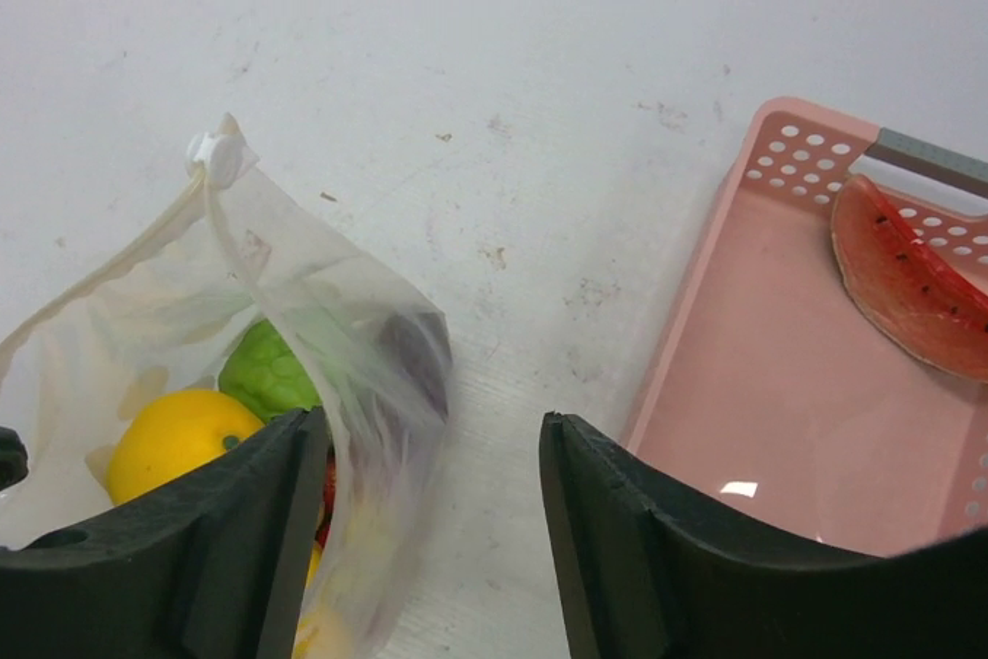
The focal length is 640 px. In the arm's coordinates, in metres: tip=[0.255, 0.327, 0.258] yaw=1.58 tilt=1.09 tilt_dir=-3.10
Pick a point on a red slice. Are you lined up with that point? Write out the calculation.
Red slice: pixel (934, 314)
Spot straight below the gripper: (464, 460)
Gap right in the image ≈ 0.275 m
Gap up in the image ≈ 0.080 m
Image right, in the arm's axes = (cos(yaw), sin(yaw)) = (cos(1.58), sin(1.58)) = (-0.009, 1.000)
Image up, in the arm's axes = (-sin(yaw), cos(yaw)) = (-1.000, -0.009)
Move = gap right · image right + gap up · image up = 0.275 · (-0.009, 1.000) + 0.080 · (-1.000, -0.009) = (-0.082, 0.274) m
Goal = tip + move = (0.255, 0.327) + (-0.082, 0.274) = (0.173, 0.601) m
Length of the move = √((-0.082)² + 0.274²) = 0.286 m
Lined up (within 0.02 m)? 0.286 ≥ 0.02, so no
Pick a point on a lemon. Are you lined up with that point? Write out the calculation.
Lemon: pixel (195, 423)
Spot straight below the gripper: (464, 460)
Gap right in the image ≈ -0.100 m
Gap up in the image ≈ 0.008 m
Image right, in the arm's axes = (cos(yaw), sin(yaw)) = (cos(1.58), sin(1.58)) = (-0.009, 1.000)
Image up, in the arm's axes = (-sin(yaw), cos(yaw)) = (-1.000, -0.009)
Move = gap right · image right + gap up · image up = -0.100 · (-0.009, 1.000) + 0.008 · (-1.000, -0.009) = (-0.007, -0.100) m
Goal = tip + move = (0.255, 0.327) + (-0.007, -0.100) = (0.248, 0.227) m
Length of the move = √((-0.007)² + (-0.100)²) = 0.100 m
Lined up (within 0.02 m)? 0.100 ≥ 0.02, so no
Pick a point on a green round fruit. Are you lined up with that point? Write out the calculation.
Green round fruit: pixel (264, 379)
Spot straight below the gripper: (464, 460)
Gap right in the image ≈ -0.086 m
Gap up in the image ≈ 0.031 m
Image right, in the arm's axes = (cos(yaw), sin(yaw)) = (cos(1.58), sin(1.58)) = (-0.009, 1.000)
Image up, in the arm's axes = (-sin(yaw), cos(yaw)) = (-1.000, -0.009)
Move = gap right · image right + gap up · image up = -0.086 · (-0.009, 1.000) + 0.031 · (-1.000, -0.009) = (-0.030, -0.086) m
Goal = tip + move = (0.255, 0.327) + (-0.030, -0.086) = (0.225, 0.241) m
Length of the move = √((-0.030)² + (-0.086)²) = 0.091 m
Lined up (within 0.02 m)? 0.091 ≥ 0.02, so no
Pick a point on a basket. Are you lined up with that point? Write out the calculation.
Basket: pixel (877, 454)
Spot straight below the gripper: (464, 460)
Gap right in the image ≈ 0.253 m
Gap up in the image ≈ 0.002 m
Image right, in the arm's axes = (cos(yaw), sin(yaw)) = (cos(1.58), sin(1.58)) = (-0.009, 1.000)
Image up, in the arm's axes = (-sin(yaw), cos(yaw)) = (-1.000, -0.009)
Move = gap right · image right + gap up · image up = 0.253 · (-0.009, 1.000) + 0.002 · (-1.000, -0.009) = (-0.004, 0.253) m
Goal = tip + move = (0.255, 0.327) + (-0.004, 0.253) = (0.251, 0.580) m
Length of the move = √((-0.004)² + 0.253²) = 0.253 m
Lined up (within 0.02 m)? 0.253 ≥ 0.02, so no
